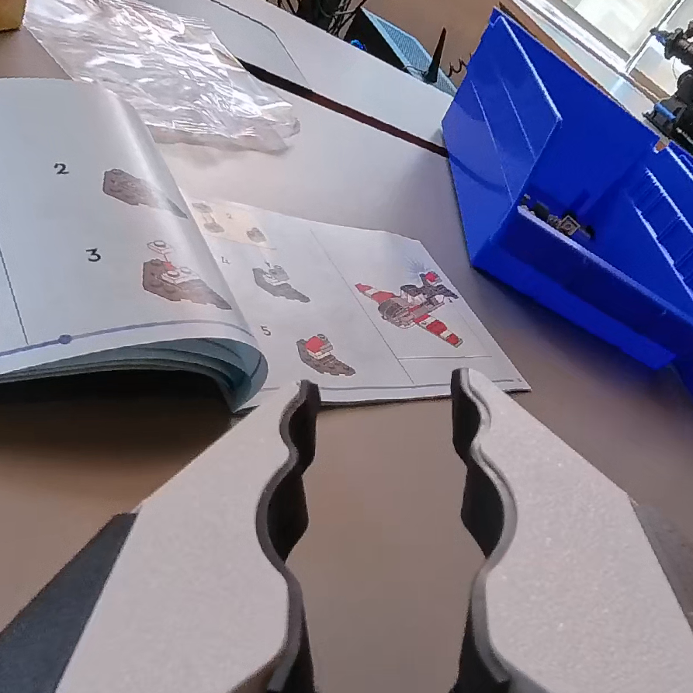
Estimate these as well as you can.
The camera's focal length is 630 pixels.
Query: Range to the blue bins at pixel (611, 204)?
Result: 65.8 centimeters
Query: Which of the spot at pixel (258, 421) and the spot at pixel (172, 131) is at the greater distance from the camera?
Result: The spot at pixel (172, 131)
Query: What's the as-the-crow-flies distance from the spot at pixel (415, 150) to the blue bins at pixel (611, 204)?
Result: 23.9 centimeters
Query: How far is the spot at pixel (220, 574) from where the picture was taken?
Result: 8.0 centimeters
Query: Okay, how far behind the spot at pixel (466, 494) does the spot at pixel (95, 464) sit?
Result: 7.6 centimeters
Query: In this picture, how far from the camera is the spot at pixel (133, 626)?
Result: 7.3 centimeters
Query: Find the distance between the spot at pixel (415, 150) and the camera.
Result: 55.4 centimeters
